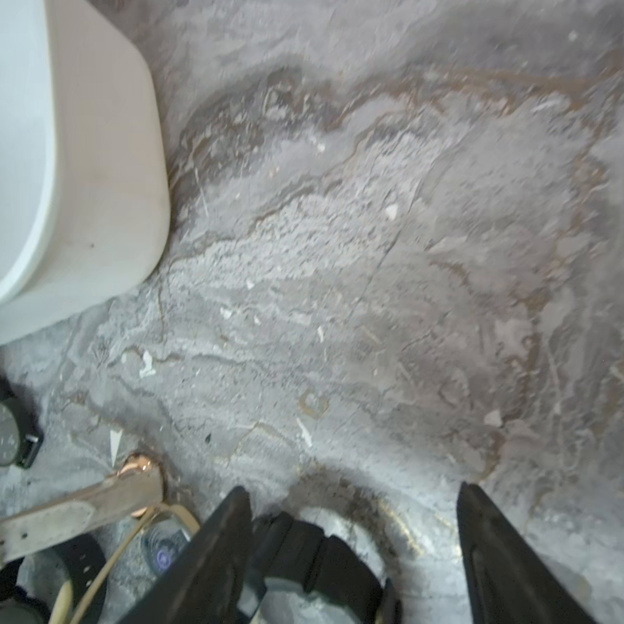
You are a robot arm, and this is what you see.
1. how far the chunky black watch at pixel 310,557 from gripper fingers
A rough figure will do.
Approximately 6 centimeters
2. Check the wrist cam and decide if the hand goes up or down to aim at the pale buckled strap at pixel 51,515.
Down
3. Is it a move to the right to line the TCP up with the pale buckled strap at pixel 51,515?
No
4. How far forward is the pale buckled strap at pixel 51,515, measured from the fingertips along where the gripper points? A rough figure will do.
Approximately 3 centimeters
